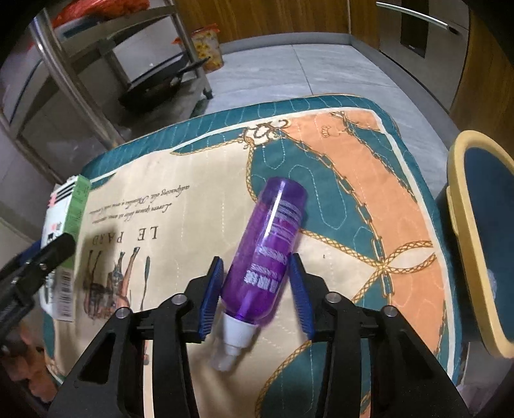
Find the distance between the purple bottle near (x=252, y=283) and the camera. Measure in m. It's roughly 0.100 metres from the lens.
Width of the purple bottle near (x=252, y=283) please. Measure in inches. Close to 1.2 inches.
